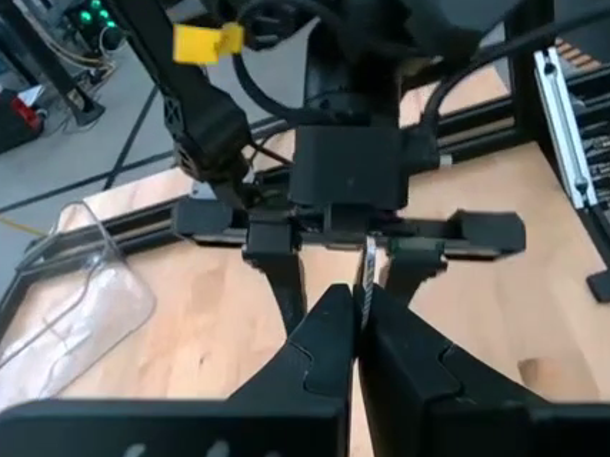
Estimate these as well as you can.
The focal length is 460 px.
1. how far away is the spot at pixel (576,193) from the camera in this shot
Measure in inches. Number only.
16
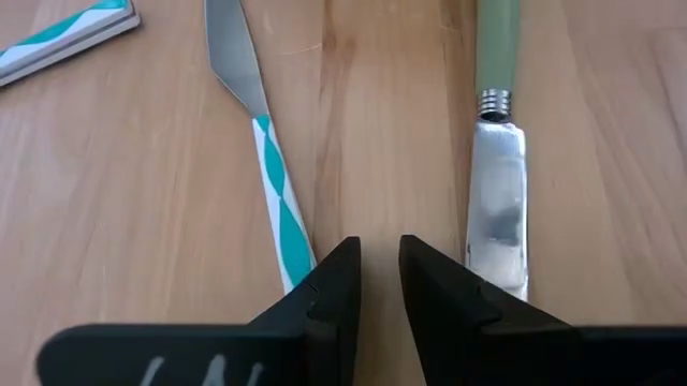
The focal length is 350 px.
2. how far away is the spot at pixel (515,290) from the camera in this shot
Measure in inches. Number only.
4
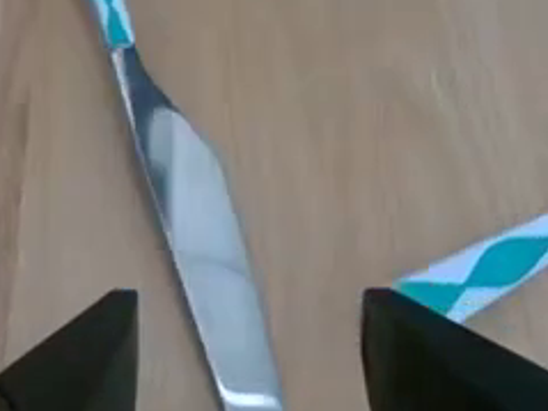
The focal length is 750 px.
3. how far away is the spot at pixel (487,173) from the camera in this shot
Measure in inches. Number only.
8
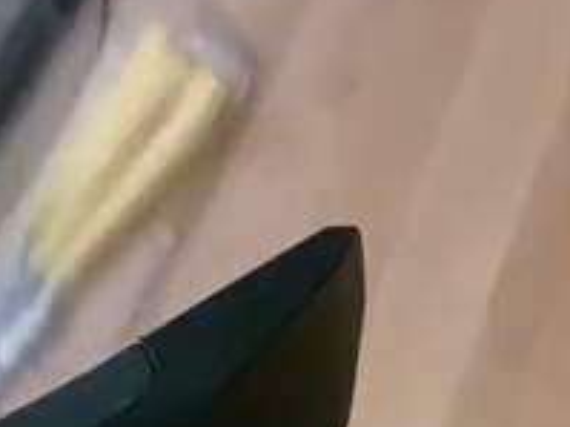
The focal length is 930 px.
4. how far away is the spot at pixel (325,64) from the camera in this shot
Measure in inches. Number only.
16
